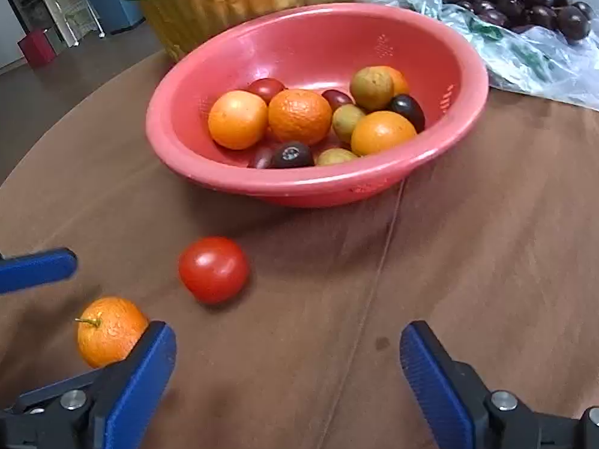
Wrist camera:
> Would it be false to say the pink colander is to the left of the red tomato at pixel <212, 267> from the camera's view?
yes
> To increase the gap between the red tomato at pixel <212, 267> and the pink colander by moving only the red tomato at pixel <212, 267>, do I sweep it left or right in the image?
left
> If the gripper traveled in a straight line from the camera to each object, which trip would be shorter, the pink colander or the red tomato at pixel <212, 267>?
the red tomato
> With scissors working down from the picture's top, which of the red tomato at pixel <212, 267> or the pink colander do they reach first?
the pink colander
> Suppose the pink colander and the red tomato at pixel <212, 267> traded spots. Would the pink colander then be nearer the camera than the red tomato at pixel <212, 267>?
yes
